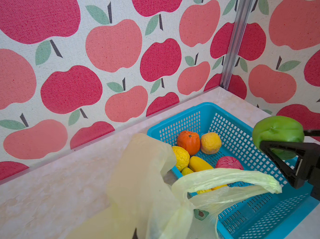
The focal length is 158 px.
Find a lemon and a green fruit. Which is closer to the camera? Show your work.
Lemon: at (180, 155), depth ≈ 45.1 cm
Green fruit: at (276, 131), depth ≈ 26.2 cm
Comparison: 26.2 < 45.1
Answer: green fruit
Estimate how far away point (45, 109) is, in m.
0.50
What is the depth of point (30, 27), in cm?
38.3
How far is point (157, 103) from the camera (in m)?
0.71
